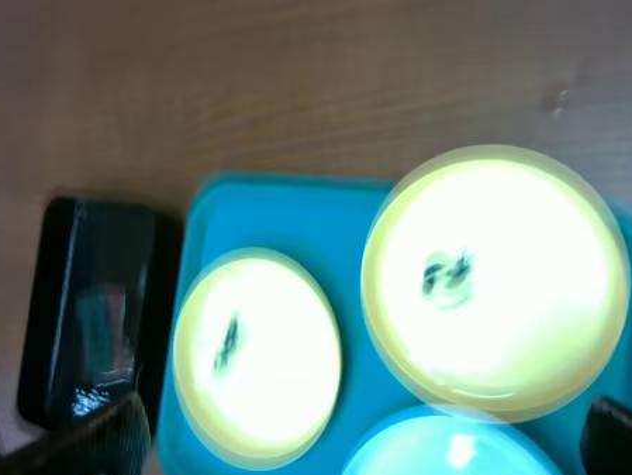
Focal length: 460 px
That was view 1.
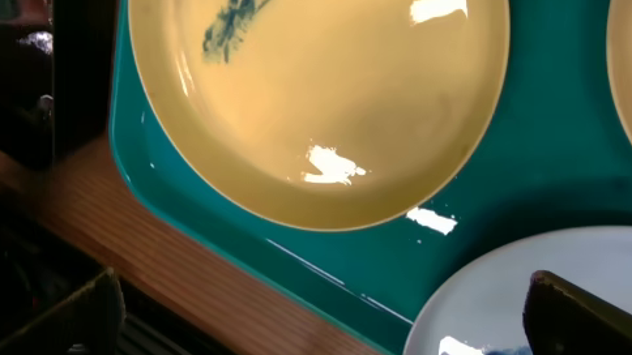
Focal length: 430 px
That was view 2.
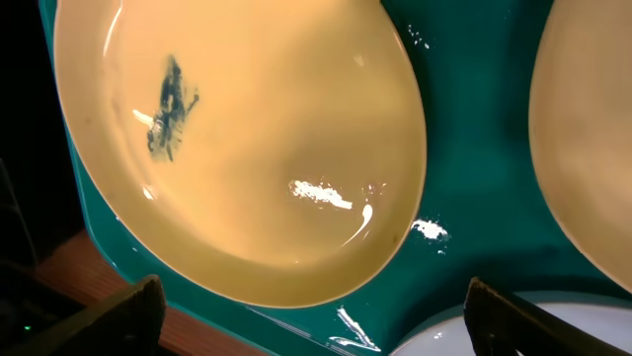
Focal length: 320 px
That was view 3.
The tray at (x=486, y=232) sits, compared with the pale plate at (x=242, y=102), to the right in the photo.
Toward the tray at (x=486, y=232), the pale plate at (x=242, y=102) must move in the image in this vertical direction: down.
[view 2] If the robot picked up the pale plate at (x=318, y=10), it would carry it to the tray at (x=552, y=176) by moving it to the right in the frame.
